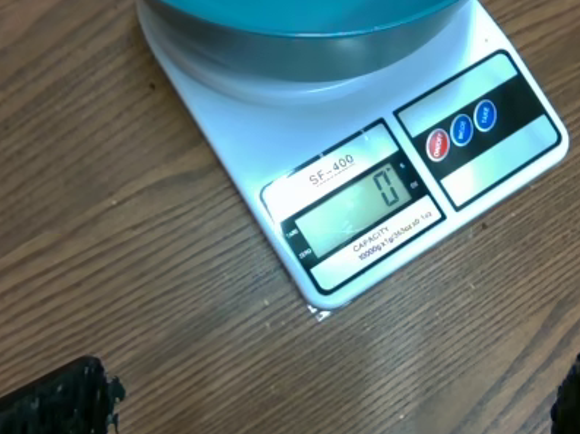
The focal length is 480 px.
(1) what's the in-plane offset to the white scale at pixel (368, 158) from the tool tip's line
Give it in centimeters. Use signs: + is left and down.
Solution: (-1.2, 0.0)
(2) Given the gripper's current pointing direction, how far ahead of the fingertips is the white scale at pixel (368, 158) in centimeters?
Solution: 13.7
